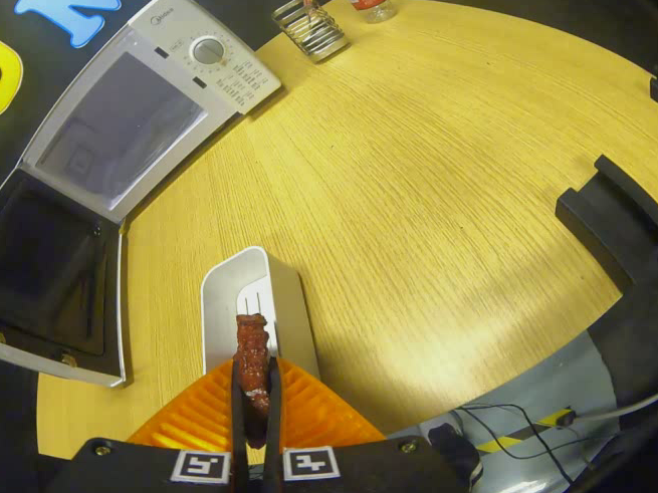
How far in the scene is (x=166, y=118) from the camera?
39.3 centimetres

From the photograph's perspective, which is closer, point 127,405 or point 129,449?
point 129,449

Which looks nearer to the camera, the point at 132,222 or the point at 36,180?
the point at 36,180

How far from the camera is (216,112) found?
16.14 inches

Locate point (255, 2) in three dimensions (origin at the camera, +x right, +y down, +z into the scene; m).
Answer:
(-0.130, -0.668, 0.562)

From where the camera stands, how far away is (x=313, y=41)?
0.38 metres

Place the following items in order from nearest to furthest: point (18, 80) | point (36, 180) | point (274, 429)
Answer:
point (274, 429) → point (36, 180) → point (18, 80)

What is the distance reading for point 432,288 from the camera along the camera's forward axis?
0.23 meters

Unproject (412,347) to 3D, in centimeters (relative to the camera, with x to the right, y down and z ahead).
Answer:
(6.1, 8.0, 21.5)

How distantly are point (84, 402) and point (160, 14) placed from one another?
643 mm

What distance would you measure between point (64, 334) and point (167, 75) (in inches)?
15.60

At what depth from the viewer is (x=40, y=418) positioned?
40.8 centimetres

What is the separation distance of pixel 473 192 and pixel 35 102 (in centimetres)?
100.1

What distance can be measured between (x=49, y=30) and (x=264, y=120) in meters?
0.71

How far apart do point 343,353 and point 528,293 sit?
0.470 ft

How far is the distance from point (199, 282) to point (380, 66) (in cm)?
36.5

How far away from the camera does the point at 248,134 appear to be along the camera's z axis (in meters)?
0.42

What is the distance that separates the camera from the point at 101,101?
12.78 inches

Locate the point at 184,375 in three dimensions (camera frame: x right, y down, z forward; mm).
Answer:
(-143, 157, 295)

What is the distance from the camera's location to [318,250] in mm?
286

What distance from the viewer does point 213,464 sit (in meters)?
0.06

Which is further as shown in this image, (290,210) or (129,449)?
(290,210)

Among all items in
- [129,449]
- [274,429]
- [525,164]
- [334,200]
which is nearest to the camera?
[129,449]
